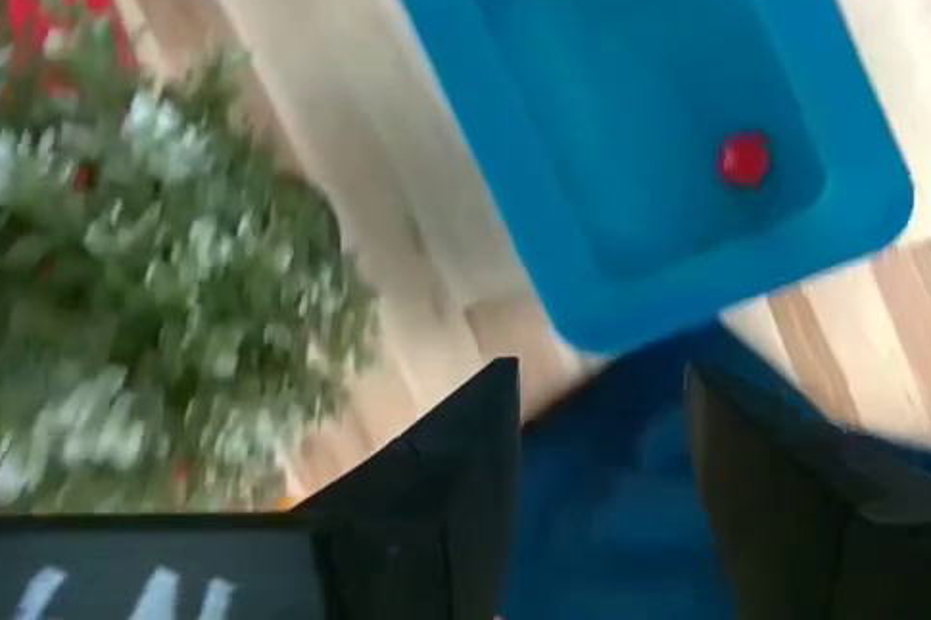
Operator: If a grasp were aimed at the exact centre of this view, on which side of the red cherry at (745, 148) would the gripper close, right or left?
Robot: left
Operator: If this image were split down the middle into two tiles, which tile would hold the part of the navy cloth at (613, 559), right or left?
Robot: right
Operator: Should someone who says the red cherry at (745, 148) appears right of the gripper in the wrist camera view be corrected?
Robot: no
